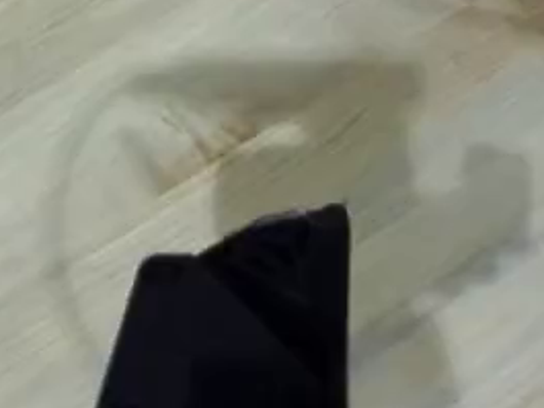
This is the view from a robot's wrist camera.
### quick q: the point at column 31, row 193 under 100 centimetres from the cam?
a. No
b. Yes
b

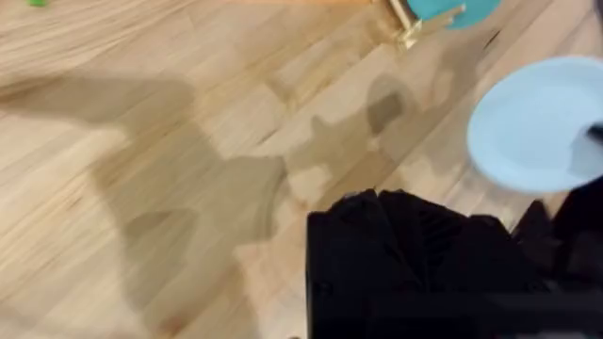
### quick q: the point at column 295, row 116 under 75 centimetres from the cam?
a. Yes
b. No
a

